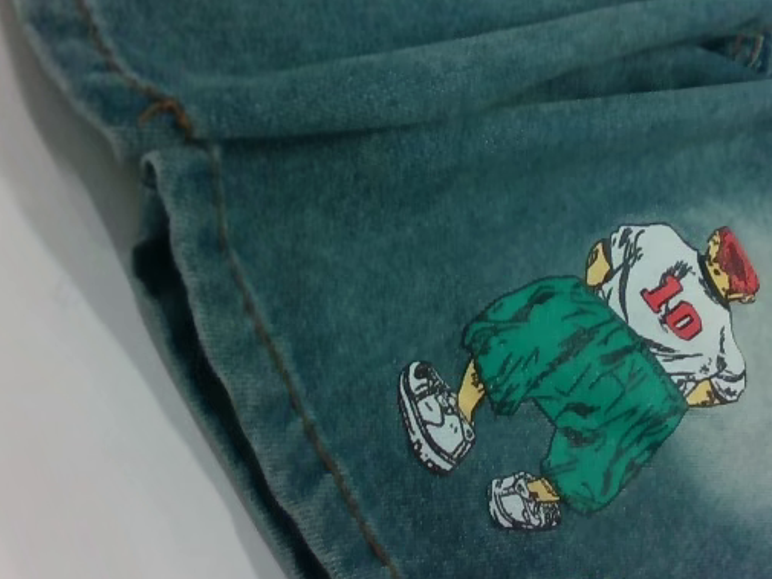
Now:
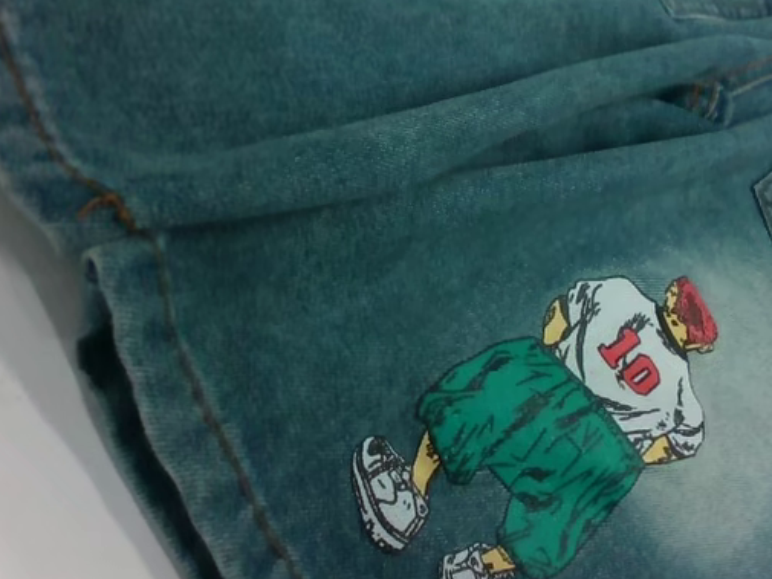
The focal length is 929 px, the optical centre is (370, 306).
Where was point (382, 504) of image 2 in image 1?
[430, 426]
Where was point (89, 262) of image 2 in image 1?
[148, 165]
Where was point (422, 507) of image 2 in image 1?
[469, 432]
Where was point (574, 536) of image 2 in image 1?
[617, 475]
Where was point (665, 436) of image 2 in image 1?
[708, 380]
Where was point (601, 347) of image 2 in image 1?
[644, 292]
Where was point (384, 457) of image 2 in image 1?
[430, 382]
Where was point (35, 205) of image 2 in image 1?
[97, 110]
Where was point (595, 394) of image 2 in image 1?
[639, 335]
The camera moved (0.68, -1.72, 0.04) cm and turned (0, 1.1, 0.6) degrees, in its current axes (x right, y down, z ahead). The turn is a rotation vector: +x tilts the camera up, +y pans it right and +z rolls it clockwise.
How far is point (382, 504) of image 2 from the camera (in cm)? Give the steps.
Same point in image 1: (430, 426)
Lens distortion: small
Corrected for the turn = (430, 426) rotated by (0, -1.1, -0.6) degrees = (413, 425)
Parallax in y = 425 - 504 = -79 px
Pixels from centre = 425 - 306 = 119 px
Depth = (focal length × move down - pixels from centre × move ahead) / parallax = (929 × (-1.72) - 119 × 0.04) / (-79) = (-1597.88 - 4.76) / (-79) = -1602.64 / (-79) = 20.3 cm
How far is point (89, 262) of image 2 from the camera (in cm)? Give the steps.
Same point in image 1: (148, 165)
Lens distortion: small
Corrected for the turn = (148, 165) rotated by (0, -1.1, -0.6) degrees = (128, 167)
Parallax in y = 167 - 262 = -95 px
Pixels from centre = 167 - 306 = -139 px
Depth = (focal length × move down - pixels from centre × move ahead) / parallax = (929 × (-1.72) - (-139) × 0.04) / (-95) = (-1597.88 - (-5.56)) / (-95) = -1592.32 / (-95) = 16.8 cm
